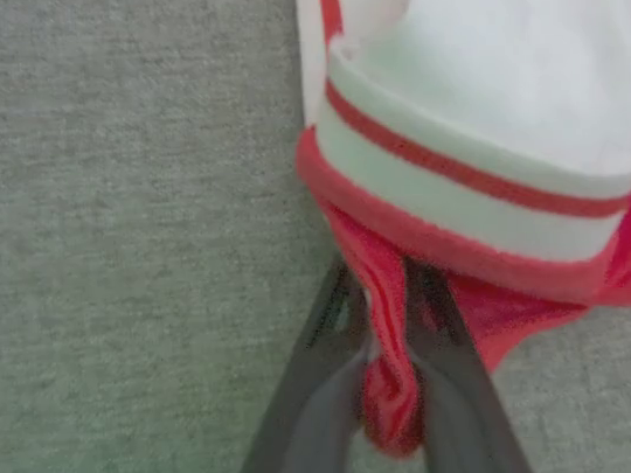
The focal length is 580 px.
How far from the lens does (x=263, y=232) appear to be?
10.3 centimetres

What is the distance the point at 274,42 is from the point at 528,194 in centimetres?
5.9

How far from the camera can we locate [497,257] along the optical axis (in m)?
0.082

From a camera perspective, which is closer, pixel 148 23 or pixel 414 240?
pixel 414 240

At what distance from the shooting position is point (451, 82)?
0.239 feet

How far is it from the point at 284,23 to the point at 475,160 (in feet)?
0.177

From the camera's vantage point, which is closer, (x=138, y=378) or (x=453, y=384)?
(x=453, y=384)

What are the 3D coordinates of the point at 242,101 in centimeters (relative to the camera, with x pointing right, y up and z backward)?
(-1.3, 2.5, -10.6)

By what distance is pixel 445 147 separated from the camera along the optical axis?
0.247ft

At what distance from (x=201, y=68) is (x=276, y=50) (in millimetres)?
14

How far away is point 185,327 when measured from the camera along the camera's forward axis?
99 millimetres

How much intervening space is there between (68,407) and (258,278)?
0.120 ft

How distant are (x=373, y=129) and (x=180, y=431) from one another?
59 millimetres

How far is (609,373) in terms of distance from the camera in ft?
0.342

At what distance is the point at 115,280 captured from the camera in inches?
3.91

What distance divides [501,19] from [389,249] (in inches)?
1.46

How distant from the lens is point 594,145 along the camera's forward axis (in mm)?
75

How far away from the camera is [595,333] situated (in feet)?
0.345

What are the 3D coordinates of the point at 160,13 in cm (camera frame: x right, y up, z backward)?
(-2.9, 4.2, -10.8)

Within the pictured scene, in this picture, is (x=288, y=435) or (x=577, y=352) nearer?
(x=288, y=435)

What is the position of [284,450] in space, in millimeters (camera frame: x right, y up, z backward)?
(-3, -24, -65)
